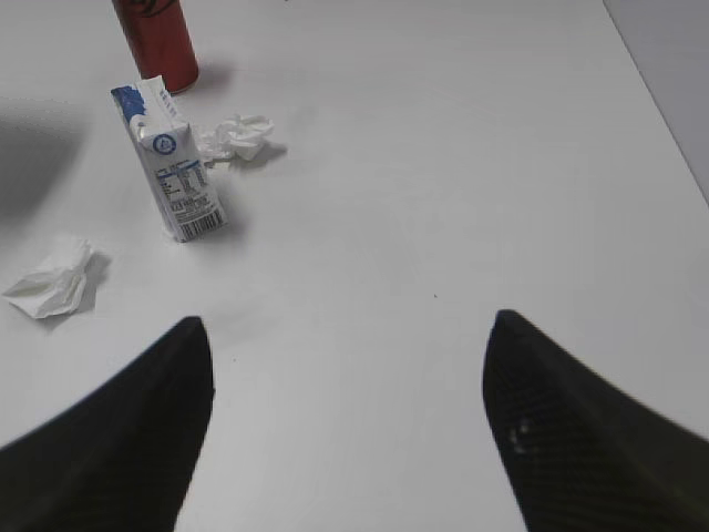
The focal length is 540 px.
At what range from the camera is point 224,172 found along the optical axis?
1.514 feet

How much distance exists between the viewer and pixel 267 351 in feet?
1.163

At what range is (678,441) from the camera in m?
0.073

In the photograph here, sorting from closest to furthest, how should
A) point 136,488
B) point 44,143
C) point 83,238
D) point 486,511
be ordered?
point 136,488, point 486,511, point 83,238, point 44,143

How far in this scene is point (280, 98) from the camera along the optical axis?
0.521m

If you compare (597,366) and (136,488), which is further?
(597,366)

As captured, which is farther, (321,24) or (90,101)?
(321,24)

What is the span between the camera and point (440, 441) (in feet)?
1.035

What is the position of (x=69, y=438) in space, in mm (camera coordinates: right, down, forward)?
(-39, 26, 75)

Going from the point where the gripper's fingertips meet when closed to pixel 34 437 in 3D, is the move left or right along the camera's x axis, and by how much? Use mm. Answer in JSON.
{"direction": "left", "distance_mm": 43}

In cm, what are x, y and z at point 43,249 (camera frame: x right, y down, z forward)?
(-23.5, 0.3, 41.1)

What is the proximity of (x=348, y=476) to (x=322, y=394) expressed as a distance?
51mm

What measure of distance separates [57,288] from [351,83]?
31.9 cm

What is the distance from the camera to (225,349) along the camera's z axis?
14.01 inches

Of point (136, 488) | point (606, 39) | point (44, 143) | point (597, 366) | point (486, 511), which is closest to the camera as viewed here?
point (136, 488)

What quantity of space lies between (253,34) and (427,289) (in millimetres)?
371

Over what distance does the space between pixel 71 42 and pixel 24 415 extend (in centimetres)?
43.1

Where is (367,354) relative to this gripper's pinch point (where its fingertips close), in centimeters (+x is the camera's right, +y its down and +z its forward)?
(0.8, 4.5, 23.1)

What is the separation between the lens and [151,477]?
0.088 metres

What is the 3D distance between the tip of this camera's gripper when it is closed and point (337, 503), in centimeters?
20.9

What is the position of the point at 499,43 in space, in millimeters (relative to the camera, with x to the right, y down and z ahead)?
(147, -209, 565)

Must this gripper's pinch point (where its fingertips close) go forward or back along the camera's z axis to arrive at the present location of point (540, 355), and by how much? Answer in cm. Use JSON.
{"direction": "back", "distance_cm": 2.4}

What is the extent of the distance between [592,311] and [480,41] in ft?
1.074

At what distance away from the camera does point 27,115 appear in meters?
0.517

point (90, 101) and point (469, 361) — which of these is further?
point (90, 101)

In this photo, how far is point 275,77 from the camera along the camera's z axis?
54.3cm

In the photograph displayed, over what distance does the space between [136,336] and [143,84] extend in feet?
0.563
